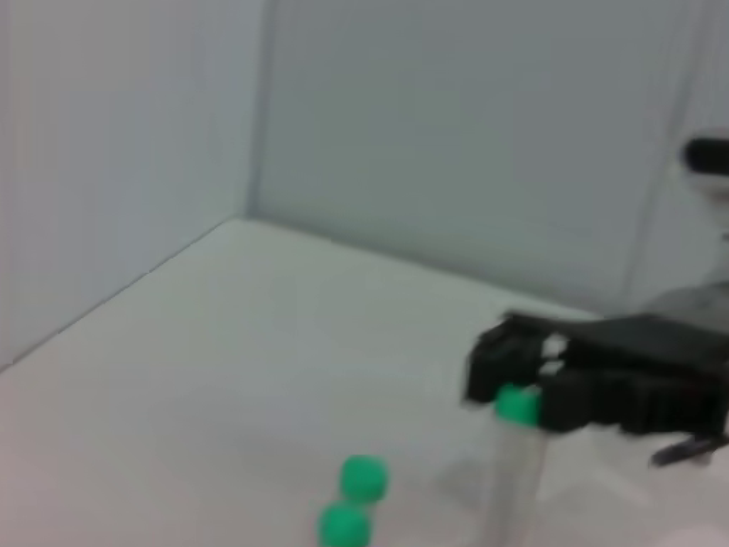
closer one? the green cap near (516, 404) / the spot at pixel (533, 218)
the green cap near (516, 404)
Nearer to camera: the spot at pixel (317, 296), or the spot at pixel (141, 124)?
the spot at pixel (141, 124)
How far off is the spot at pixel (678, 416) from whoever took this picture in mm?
403 mm
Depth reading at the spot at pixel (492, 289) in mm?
883 mm
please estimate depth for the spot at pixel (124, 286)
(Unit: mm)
734 mm
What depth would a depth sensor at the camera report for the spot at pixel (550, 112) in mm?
811 mm
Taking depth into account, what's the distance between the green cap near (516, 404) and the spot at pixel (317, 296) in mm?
407 mm
